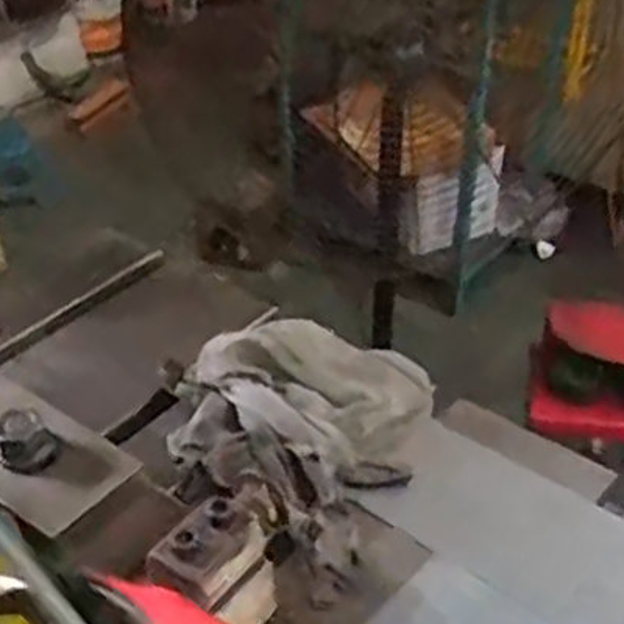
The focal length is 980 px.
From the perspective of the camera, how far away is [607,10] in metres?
2.175

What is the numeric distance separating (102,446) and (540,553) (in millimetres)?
359

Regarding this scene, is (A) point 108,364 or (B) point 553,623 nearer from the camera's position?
(B) point 553,623

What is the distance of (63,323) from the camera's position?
100.1cm

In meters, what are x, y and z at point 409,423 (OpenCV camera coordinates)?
(0.085, 0.098, 0.858)

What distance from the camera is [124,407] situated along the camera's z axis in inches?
37.56

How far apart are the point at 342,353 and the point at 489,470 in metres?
0.171

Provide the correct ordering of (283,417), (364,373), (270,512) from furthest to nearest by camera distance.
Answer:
1. (364,373)
2. (283,417)
3. (270,512)

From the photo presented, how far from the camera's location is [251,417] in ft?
2.761

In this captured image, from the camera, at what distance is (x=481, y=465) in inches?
33.22

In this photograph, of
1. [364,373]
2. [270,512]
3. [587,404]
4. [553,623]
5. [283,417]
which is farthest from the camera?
[587,404]

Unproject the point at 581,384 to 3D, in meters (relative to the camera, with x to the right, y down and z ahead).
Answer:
(0.335, 0.091, 1.240)

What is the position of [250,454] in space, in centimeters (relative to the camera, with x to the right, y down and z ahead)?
(-5.3, 12.2, 83.4)

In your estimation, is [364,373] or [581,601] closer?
[581,601]

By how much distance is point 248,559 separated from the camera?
0.585m

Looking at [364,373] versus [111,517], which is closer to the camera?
[111,517]

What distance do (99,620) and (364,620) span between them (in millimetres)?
362

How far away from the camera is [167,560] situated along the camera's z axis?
568mm

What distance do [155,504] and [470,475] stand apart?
1.009 ft

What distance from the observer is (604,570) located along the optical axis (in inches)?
30.11

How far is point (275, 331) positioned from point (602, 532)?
0.325 m

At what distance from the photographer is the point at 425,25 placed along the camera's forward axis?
1391 millimetres

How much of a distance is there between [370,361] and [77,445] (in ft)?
1.082
